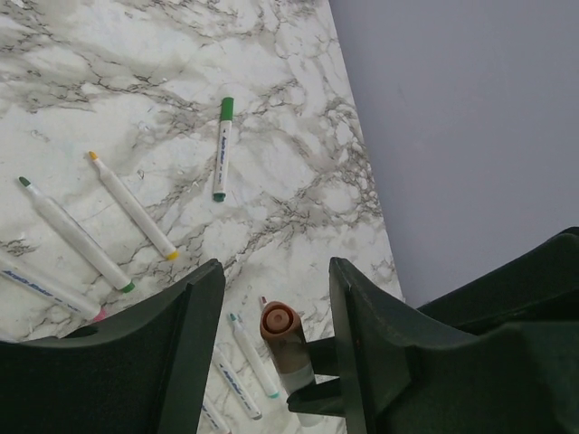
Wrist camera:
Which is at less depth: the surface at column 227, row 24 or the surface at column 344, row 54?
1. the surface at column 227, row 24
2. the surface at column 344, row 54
1. the surface at column 227, row 24
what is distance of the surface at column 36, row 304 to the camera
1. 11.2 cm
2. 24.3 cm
2. 24.3 cm
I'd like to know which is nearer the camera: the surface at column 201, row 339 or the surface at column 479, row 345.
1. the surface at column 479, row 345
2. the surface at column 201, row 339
1. the surface at column 479, row 345
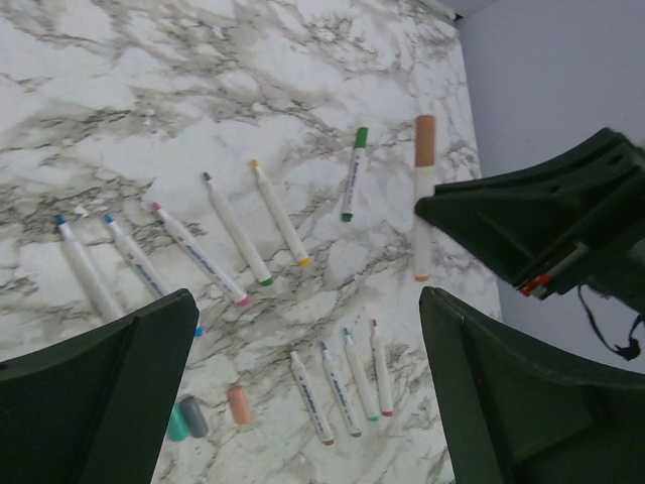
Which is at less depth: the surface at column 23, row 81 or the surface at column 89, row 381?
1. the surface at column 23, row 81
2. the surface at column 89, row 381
2. the surface at column 89, row 381
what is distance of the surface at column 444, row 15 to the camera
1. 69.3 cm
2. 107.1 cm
1. 69.3 cm
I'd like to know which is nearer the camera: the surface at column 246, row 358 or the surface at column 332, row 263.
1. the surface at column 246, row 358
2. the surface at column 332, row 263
1. the surface at column 246, row 358
